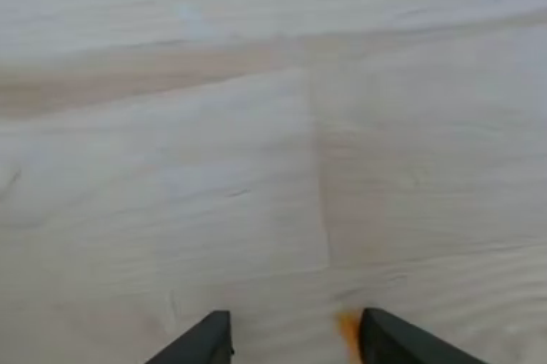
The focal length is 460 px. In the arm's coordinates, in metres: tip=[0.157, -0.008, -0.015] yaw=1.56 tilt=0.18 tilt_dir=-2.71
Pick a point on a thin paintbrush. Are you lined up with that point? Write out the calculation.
Thin paintbrush: at (350, 323)
Going straight down, the gripper lands at: (293, 319)
Offset right in the image ≈ 0.014 m
Offset up in the image ≈ 0.000 m
Image right, in the arm's axes = (cos(yaw), sin(yaw)) = (cos(1.56), sin(1.56)) = (0.011, 1.000)
Image up, in the arm's axes = (-sin(yaw), cos(yaw)) = (-1.000, 0.011)
Move = offset right × image right + offset up × image up = 0.014 × (0.011, 1.000) + 0.000 × (-1.000, 0.011) = (0.000, 0.014) m
Goal = tip + move = (0.157, -0.008) + (0.000, 0.014) = (0.157, 0.006) m
Length of the move = √(0.000² + 0.014²) = 0.014 m
Lined up (within 0.02 m)? 0.014 < 0.02, so yes
